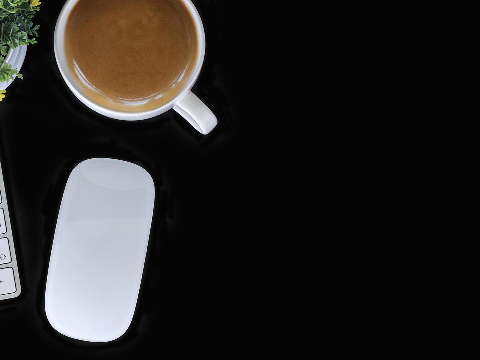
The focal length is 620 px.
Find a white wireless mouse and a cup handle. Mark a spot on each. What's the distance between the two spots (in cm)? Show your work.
White wireless mouse: at (99, 249), depth ≈ 38.4 cm
Cup handle: at (196, 113), depth ≈ 35.6 cm
Offset in the image plane ≈ 10.3 cm
Depth offset = 38.4 - 35.6 = 2.8 cm
Total distance = √(offset in the image plane² + depth offset²) = √(10.3² + 2.8²) = 10.7 cm
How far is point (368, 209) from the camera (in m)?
0.429
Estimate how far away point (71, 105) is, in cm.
40.5
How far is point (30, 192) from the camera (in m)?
0.404
